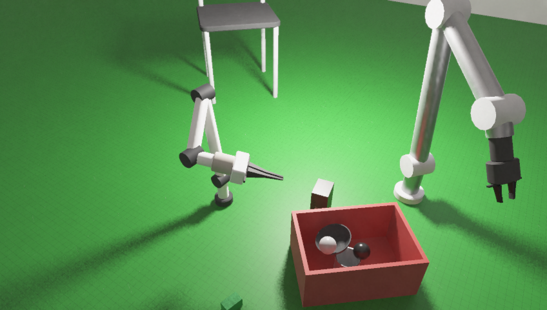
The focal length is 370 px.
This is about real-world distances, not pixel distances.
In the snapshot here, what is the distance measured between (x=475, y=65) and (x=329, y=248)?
2.299ft

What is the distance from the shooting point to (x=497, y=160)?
106.5cm

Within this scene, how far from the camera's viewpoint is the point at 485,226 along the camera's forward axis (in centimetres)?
146.3

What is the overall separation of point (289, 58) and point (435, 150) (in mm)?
1342

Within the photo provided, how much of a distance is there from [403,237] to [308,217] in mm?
326

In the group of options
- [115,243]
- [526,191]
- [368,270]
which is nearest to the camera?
[368,270]

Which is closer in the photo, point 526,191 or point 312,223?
point 312,223

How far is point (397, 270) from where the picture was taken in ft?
3.698

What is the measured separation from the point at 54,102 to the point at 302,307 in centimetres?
193.1

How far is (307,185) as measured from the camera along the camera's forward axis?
165.3cm

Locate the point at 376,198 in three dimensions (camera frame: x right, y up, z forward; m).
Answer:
(0.438, -0.186, 1.585)

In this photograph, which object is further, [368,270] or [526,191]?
[526,191]

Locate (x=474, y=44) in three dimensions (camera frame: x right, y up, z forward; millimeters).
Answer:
(600, 329, 1111)

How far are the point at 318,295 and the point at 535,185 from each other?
1.177m

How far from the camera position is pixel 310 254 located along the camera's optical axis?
1.350 m

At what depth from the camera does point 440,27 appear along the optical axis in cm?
119.3

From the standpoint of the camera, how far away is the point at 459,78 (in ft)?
8.249

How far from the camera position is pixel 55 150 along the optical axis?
6.065ft

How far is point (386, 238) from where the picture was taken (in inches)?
55.44

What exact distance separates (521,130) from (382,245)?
1213 millimetres

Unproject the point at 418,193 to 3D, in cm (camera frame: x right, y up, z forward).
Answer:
(60.8, -16.1, 156.1)

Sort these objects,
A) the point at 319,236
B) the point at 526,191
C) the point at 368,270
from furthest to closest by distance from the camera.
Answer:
the point at 526,191
the point at 319,236
the point at 368,270
